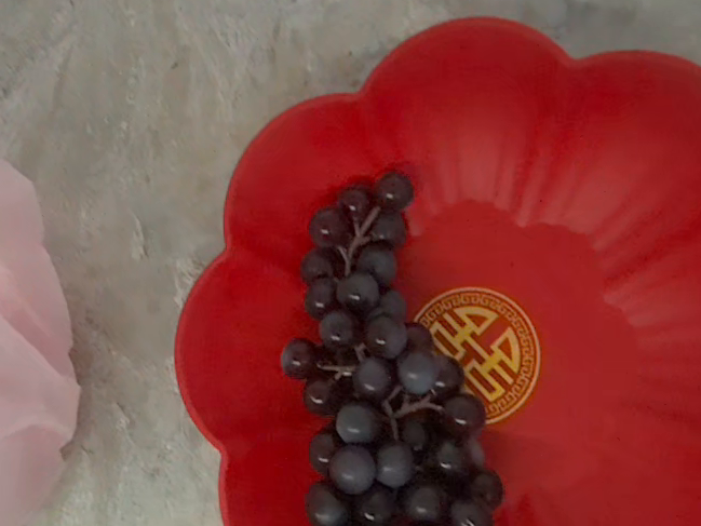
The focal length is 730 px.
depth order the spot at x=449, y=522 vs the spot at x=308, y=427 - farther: The spot at x=308, y=427.
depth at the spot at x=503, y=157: 34.8 cm.
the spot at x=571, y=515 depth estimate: 31.9 cm.
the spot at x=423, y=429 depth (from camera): 31.8 cm.
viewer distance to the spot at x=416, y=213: 36.2 cm.
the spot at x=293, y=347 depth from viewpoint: 32.5 cm.
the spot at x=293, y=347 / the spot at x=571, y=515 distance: 13.6 cm.
